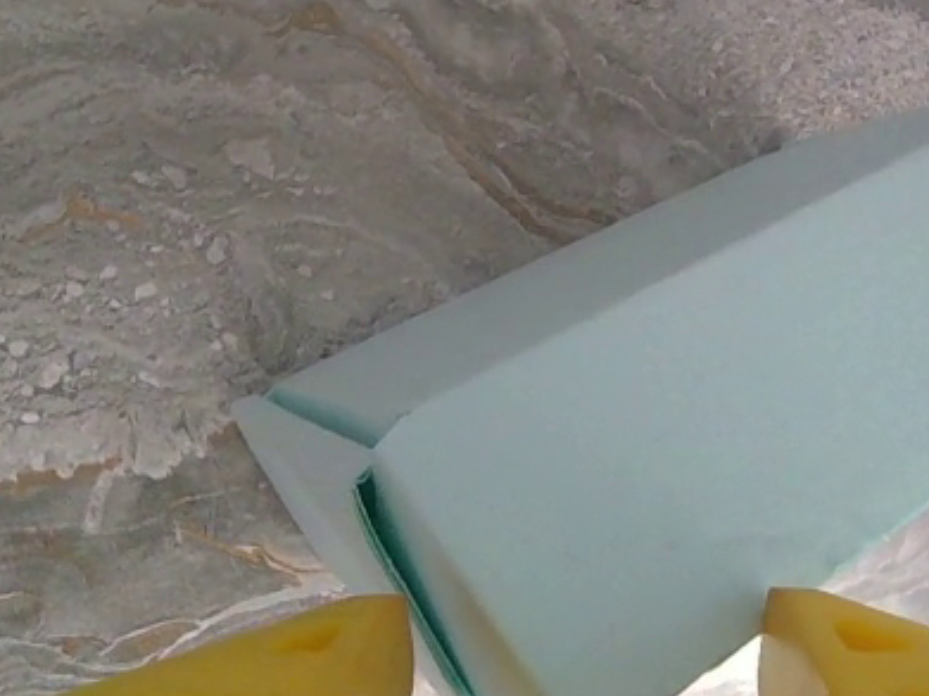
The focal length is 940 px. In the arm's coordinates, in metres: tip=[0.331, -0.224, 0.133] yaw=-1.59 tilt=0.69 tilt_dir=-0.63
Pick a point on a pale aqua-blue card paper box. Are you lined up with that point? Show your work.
Pale aqua-blue card paper box: at (664, 426)
Going straight down, the gripper lands at: (569, 642)
Offset right in the image ≈ 0.016 m
Offset up in the image ≈ 0.021 m
Image right, in the arm's axes = (cos(yaw), sin(yaw)) = (cos(-1.59), sin(-1.59)) = (-0.019, -1.000)
Image up, in the arm's axes = (-sin(yaw), cos(yaw)) = (1.000, -0.019)
Move = offset right × image right + offset up × image up = 0.016 × (-0.019, -1.000) + 0.021 × (1.000, -0.019) = (0.021, -0.016) m
Goal = tip + move = (0.331, -0.224) + (0.021, -0.016) = (0.352, -0.240) m
Distance to move = √(0.021² + (-0.016)²) = 0.026 m
Lined up (within 0.02 m)? 0.026 ≥ 0.02, so no
